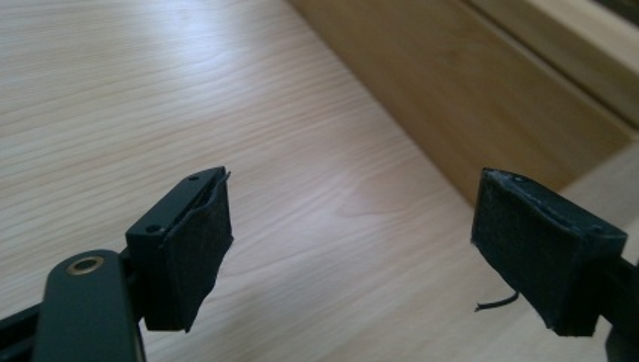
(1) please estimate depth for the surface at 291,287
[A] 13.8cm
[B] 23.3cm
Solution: A
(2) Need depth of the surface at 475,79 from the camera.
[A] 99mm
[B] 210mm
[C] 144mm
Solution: C
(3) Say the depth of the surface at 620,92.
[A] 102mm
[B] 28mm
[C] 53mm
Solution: A
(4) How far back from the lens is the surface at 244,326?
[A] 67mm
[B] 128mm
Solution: B
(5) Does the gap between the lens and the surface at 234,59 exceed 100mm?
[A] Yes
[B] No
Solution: A
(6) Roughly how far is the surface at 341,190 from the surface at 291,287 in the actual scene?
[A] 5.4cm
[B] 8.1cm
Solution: A
